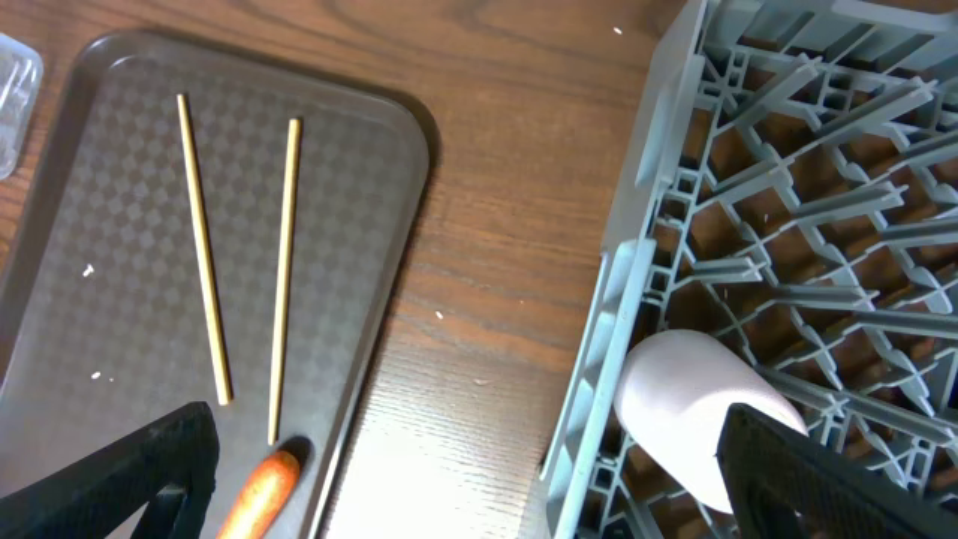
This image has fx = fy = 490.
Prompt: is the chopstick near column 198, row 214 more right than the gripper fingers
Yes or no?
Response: no

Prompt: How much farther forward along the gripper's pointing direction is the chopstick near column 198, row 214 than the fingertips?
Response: around 0.283 m

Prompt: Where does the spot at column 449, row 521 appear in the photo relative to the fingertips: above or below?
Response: below

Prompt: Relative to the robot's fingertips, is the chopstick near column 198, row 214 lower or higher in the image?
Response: higher

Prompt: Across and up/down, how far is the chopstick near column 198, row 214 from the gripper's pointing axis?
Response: left by 0.215 m; down by 0.047 m

